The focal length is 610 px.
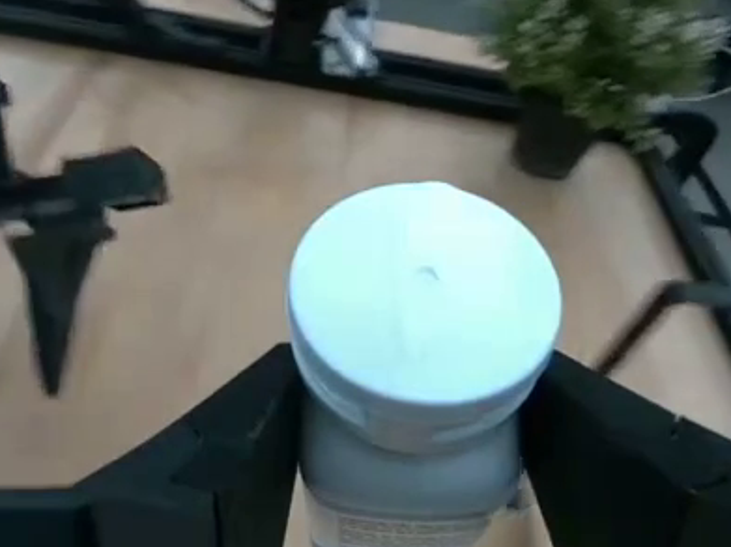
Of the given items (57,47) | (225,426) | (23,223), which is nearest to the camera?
(225,426)

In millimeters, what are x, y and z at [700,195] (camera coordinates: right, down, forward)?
(1192, -281, 2187)

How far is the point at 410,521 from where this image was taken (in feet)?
0.30

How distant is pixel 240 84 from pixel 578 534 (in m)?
0.56

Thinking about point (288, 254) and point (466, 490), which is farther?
point (288, 254)

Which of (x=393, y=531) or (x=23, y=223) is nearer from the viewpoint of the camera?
(x=393, y=531)

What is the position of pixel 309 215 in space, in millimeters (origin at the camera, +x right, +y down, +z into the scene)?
(-44, -45, 474)

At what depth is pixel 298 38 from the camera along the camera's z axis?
1.893 feet

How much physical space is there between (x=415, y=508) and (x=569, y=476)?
0.074ft

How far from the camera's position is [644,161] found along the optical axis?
2.024 ft

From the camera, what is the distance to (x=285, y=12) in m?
0.56

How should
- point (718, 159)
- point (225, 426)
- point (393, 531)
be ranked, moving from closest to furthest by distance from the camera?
point (225, 426), point (393, 531), point (718, 159)

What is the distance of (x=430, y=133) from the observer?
0.59m

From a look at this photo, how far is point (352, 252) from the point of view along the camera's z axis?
0.09m

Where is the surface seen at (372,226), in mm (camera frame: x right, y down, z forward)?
(1, -7, 88)

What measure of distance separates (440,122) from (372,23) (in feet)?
0.53

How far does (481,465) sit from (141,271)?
35.5 centimetres

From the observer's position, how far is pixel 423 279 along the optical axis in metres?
0.08

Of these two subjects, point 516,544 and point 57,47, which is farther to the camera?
point 57,47

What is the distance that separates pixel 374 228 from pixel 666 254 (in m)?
0.51

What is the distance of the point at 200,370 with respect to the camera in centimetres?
36.2

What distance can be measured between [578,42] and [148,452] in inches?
17.89

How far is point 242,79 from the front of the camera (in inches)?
23.23
